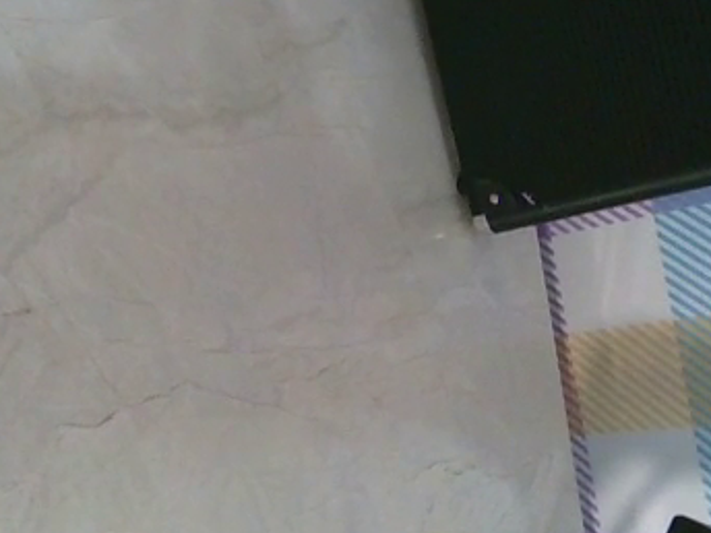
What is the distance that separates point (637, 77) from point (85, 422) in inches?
14.78

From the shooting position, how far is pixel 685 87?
48.6cm

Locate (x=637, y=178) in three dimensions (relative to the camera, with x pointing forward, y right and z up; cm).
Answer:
(50.9, 16.9, 5.3)

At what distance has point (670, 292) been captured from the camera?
0.689 meters

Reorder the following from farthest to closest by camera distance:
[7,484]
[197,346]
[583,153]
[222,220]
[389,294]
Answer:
[583,153] → [389,294] → [222,220] → [197,346] → [7,484]

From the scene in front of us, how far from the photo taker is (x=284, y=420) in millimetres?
396

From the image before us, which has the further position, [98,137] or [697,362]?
[697,362]

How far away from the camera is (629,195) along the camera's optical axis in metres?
0.516

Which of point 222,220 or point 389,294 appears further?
point 389,294

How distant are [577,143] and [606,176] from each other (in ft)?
0.090

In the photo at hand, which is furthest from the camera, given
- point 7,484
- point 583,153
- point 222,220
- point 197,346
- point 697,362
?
point 697,362

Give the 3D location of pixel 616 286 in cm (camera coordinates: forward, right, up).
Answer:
(71.4, 22.0, -1.7)

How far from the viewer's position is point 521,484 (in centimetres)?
58.5

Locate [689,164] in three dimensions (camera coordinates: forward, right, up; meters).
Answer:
(0.491, 0.192, 0.059)

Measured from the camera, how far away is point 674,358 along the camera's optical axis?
686mm

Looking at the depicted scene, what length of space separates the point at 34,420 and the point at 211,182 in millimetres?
146

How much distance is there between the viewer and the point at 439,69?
1.877 feet

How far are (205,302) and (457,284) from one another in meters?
0.237

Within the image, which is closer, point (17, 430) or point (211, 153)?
point (17, 430)

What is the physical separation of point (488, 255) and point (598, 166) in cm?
11.5

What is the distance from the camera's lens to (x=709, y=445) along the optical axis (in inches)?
26.39

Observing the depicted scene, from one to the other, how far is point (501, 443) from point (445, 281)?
12.0 cm

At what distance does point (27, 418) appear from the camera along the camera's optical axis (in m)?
0.284
